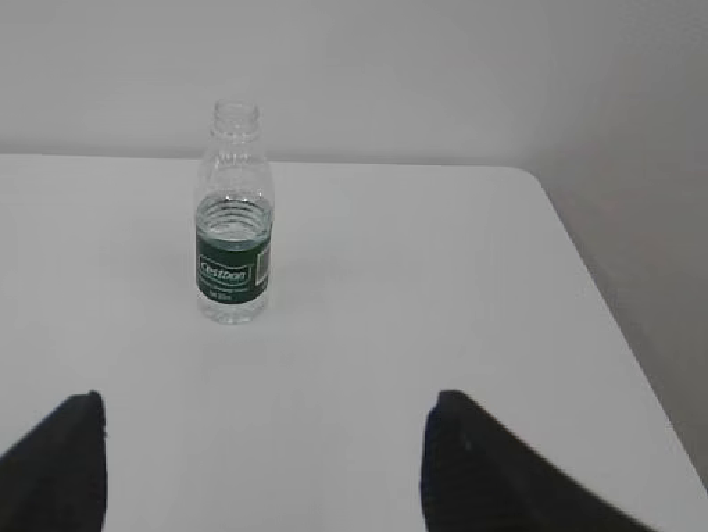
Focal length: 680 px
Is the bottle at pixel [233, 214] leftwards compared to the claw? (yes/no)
Yes.
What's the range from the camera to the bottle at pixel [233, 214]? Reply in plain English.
Around 19.0 inches.
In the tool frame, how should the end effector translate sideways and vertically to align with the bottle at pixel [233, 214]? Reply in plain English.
It's 0.5 inches left and 3.4 inches down in the gripper's frame.
